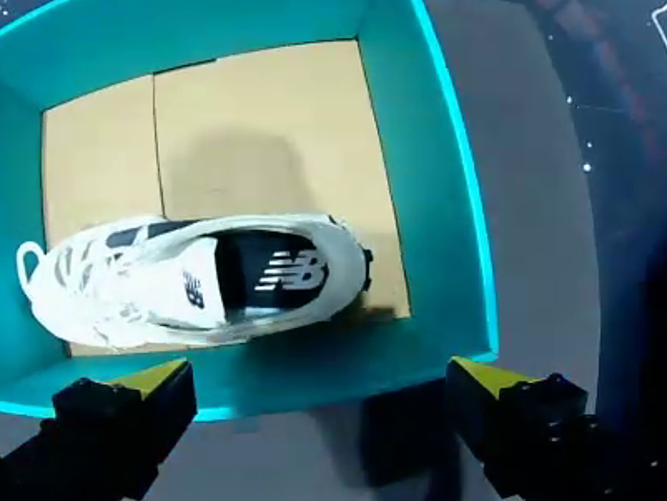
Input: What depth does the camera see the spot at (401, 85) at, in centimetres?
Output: I'd estimate 24.4 cm.
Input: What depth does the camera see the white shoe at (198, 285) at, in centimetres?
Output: I'd estimate 19.4 cm.
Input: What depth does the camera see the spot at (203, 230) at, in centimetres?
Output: I'd estimate 20.3 cm.
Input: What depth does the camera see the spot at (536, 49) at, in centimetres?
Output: I'd estimate 36.2 cm.
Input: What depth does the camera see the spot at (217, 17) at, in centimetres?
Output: I'd estimate 23.7 cm.
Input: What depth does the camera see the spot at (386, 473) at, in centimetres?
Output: I'd estimate 32.5 cm.
